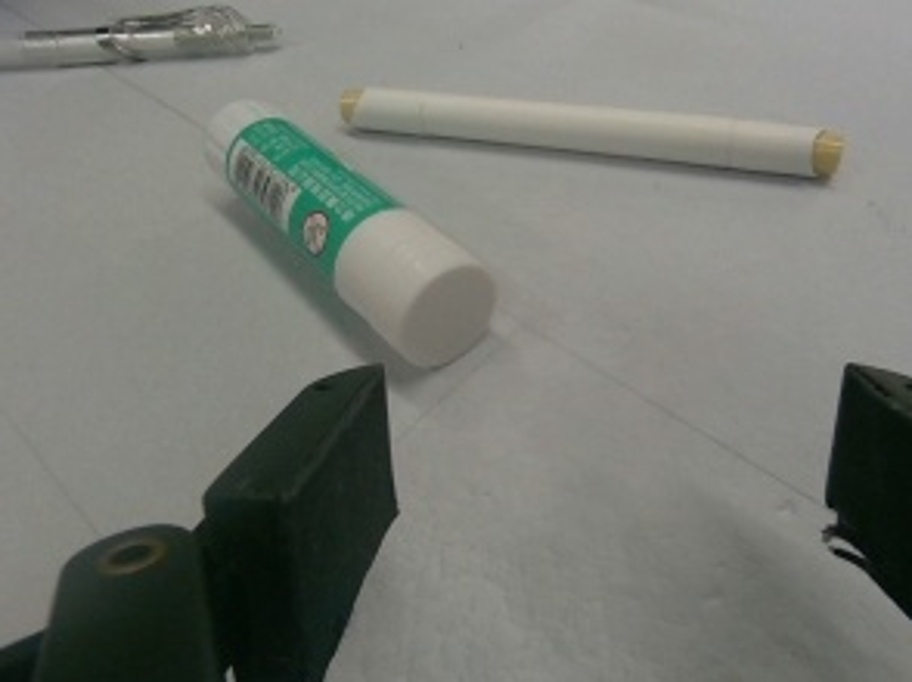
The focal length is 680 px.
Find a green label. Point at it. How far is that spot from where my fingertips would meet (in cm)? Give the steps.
Where the fingertips would meet: pixel (604, 410), depth ≈ 11.2 cm
Green label: pixel (290, 178), depth ≈ 15.8 cm
Forward = object depth - fingertip depth = 15.8 - 11.2 = 4.6 cm
Right of the fingertips ≈ -7.0 cm
Down from the fingertips ≈ -5.2 cm
Distance = sqrt(forward^2 + right^2 + down^2) = sqrt(4.6^2 + (-7.0)^2 + (-5.2)^2) = 9.9 cm
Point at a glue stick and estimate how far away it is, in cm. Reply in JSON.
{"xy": [407, 277], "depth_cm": 13.6}
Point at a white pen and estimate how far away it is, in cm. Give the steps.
Position in the image: (677, 137)
Edges: (342, 102), (838, 154)
Span in pixels = sqrt((838 - 342)^2 + (154 - 102)^2) = 499 px
True span ≈ 14.4 cm
Depth = focal length * true span / span in pixels = 680 * 14.4 / 499 = 19.6 cm
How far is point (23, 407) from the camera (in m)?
0.15
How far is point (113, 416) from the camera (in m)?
0.15
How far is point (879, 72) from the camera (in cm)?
21.5
